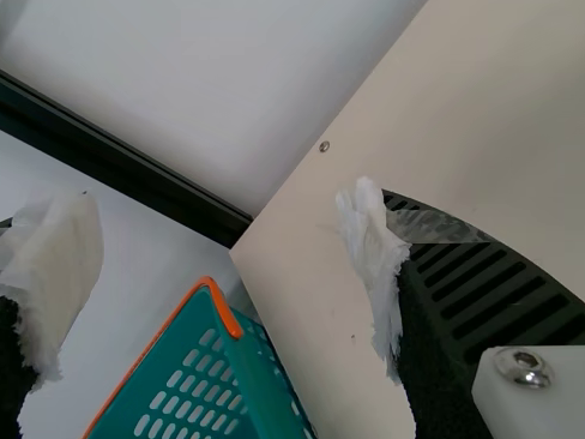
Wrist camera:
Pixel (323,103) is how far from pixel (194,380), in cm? about 37.0 cm
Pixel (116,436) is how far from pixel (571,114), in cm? about 55.0 cm
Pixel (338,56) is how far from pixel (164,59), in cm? about 20.4 cm
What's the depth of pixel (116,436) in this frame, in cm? about 53.2 cm
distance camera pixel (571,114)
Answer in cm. about 34.7 cm
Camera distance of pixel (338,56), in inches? about 21.8 in
